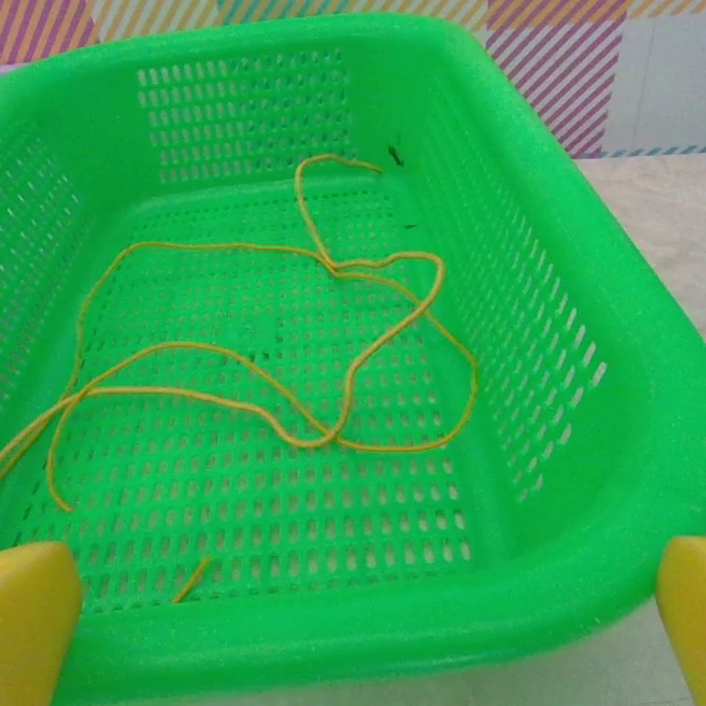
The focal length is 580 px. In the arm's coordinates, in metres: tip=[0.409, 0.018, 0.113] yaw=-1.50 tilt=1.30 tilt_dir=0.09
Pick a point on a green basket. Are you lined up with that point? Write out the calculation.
Green basket: pixel (483, 619)
Where the gripper would land if it went straight down: (370, 596)
Offset right in the image ≈ 0.019 m
Offset up in the image ≈ -0.005 m
Image right, in the arm's axes = (cos(yaw), sin(yaw)) = (cos(-1.50), sin(-1.50)) = (0.071, -0.997)
Image up, in the arm's axes = (-sin(yaw), cos(yaw)) = (0.997, 0.071)
Move = offset right · image right + offset up · image up = 0.019 · (0.071, -0.997) + (-0.005) · (0.997, 0.071) = (-0.004, -0.019) m
Target = tip + move = (0.409, 0.018) + (-0.004, -0.019) = (0.405, -0.001) m
Length of the move = √((-0.004)² + (-0.019)²) = 0.019 m
Lined up (within 0.02 m)? 0.019 < 0.02, so yes
